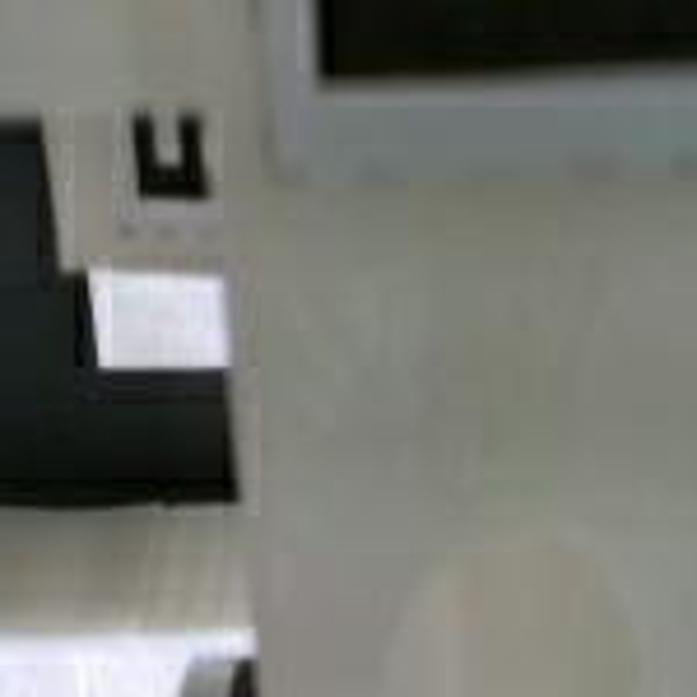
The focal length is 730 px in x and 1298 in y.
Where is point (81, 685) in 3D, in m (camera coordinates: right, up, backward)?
(-0.076, -0.054, -0.221)

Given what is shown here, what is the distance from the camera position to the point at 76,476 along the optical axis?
9.24 inches

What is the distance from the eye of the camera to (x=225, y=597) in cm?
21.8

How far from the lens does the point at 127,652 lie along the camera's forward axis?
21.6cm

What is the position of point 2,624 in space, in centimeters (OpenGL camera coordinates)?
(-9.8, -4.4, -22.0)

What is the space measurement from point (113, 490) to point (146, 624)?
3.2 centimetres

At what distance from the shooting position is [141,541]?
0.756ft

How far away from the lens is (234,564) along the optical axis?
0.734ft

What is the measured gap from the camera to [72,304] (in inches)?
8.37

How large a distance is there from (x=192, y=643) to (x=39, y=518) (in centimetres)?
5.9

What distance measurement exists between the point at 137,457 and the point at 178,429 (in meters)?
0.01

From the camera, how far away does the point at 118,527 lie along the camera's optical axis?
23.4 cm

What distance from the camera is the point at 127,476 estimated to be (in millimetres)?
234

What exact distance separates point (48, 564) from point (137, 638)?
34 millimetres

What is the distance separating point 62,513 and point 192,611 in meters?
0.05

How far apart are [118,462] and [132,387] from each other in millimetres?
18

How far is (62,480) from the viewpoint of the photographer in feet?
0.77

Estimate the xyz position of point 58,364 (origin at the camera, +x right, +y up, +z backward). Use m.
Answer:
(-0.083, -0.003, -0.220)
